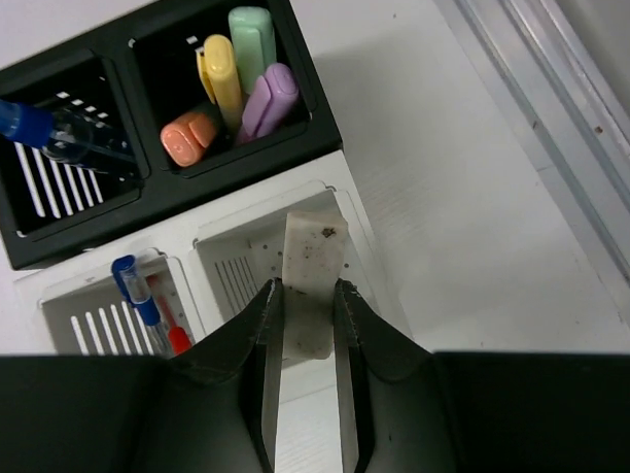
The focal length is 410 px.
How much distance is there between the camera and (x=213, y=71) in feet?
0.634

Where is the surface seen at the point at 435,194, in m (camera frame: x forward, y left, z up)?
(0.317, -0.094, 0.033)

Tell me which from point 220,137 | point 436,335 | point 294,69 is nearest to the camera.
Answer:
point 294,69

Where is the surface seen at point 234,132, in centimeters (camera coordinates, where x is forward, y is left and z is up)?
(24.9, 5.0, 6.4)

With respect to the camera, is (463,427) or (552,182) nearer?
(463,427)

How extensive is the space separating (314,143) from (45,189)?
0.167m

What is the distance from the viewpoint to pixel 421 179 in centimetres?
31.8

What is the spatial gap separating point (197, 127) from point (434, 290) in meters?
0.213

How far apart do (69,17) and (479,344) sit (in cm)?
43.8

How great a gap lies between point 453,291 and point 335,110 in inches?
6.68

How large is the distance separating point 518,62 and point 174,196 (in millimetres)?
295

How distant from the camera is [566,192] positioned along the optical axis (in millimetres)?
324

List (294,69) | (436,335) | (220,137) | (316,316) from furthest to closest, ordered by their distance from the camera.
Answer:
1. (436,335)
2. (220,137)
3. (294,69)
4. (316,316)

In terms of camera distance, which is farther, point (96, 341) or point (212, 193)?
point (96, 341)

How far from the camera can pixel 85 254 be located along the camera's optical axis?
0.206 m

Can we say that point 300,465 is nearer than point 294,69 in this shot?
No

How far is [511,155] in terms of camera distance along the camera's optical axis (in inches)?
12.29

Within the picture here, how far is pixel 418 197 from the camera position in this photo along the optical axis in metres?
0.318

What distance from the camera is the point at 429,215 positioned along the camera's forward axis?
317 millimetres

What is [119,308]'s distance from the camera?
0.270 metres

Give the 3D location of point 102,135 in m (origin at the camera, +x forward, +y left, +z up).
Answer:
(0.247, 0.132, 0.063)

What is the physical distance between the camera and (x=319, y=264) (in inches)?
5.37

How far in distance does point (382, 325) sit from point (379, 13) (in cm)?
30.2
